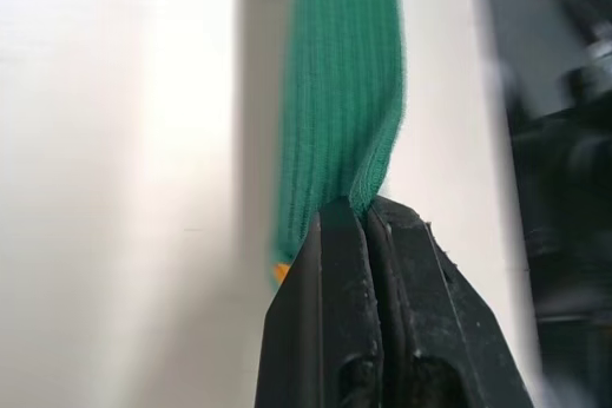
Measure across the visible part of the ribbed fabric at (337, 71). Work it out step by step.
True size ≈ 3.1 cm
Edges: (286, 67), (403, 77)
Apparent size = √((403 - 286)² + (77 - 67)²) = 117 px
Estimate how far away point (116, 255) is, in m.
0.112
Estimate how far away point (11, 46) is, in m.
0.121
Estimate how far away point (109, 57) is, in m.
0.131
